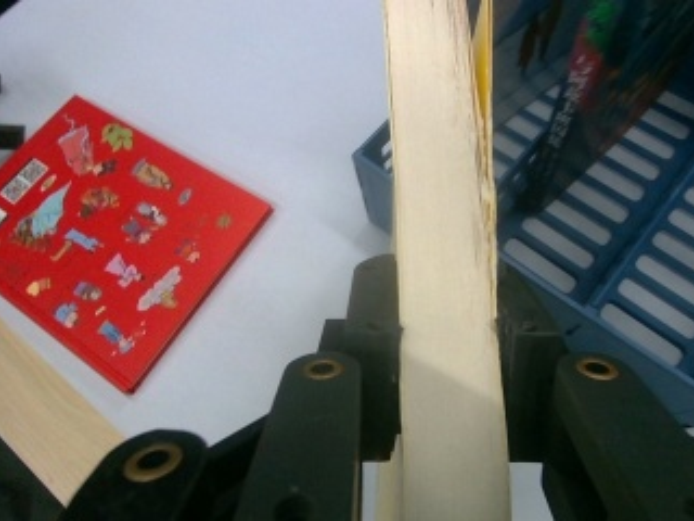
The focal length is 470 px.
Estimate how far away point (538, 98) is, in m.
0.404
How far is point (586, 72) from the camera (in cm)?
23.0
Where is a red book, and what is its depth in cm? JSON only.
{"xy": [103, 231], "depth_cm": 38.5}
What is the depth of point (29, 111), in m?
0.457
